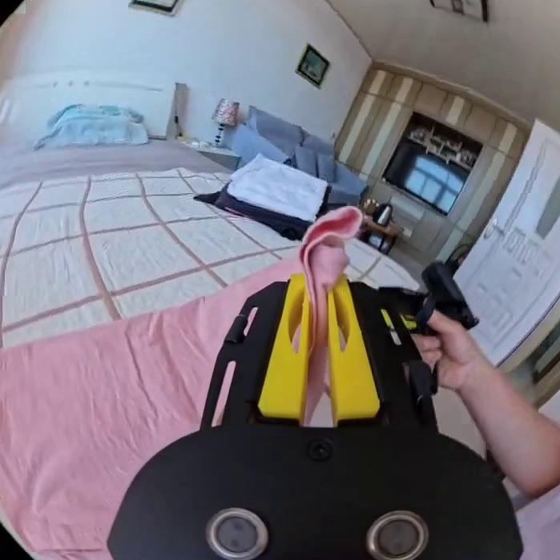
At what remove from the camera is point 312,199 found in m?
0.70

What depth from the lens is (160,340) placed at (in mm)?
259

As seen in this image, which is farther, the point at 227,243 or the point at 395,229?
the point at 395,229

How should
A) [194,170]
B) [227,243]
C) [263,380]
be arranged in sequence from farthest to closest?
[194,170], [227,243], [263,380]

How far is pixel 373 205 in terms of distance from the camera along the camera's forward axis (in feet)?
7.22

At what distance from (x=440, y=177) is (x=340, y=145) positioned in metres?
1.86

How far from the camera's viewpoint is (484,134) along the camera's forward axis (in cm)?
197.3

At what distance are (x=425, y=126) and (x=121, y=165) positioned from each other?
13.222 feet

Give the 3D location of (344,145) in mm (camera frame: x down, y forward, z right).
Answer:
(-2431, 3504, 1107)

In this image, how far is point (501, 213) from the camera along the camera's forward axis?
120.7 centimetres

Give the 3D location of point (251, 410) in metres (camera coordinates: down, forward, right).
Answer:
(0.041, 0.064, -0.010)

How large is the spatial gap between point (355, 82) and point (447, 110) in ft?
5.38

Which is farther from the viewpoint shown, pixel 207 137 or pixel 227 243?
pixel 207 137

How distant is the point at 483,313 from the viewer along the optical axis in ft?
4.56

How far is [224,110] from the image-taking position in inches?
72.54

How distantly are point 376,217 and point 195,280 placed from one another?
7.101ft

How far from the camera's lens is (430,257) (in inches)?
115.34

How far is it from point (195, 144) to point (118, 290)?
2.00 meters

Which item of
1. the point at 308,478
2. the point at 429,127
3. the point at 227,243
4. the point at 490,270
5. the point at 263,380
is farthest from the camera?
the point at 429,127

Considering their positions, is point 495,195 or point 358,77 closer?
point 495,195

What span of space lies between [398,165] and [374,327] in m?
3.99

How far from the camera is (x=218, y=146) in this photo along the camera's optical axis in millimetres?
2132

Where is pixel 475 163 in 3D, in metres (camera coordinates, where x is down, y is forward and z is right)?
(-1.757, 2.233, 2.844)
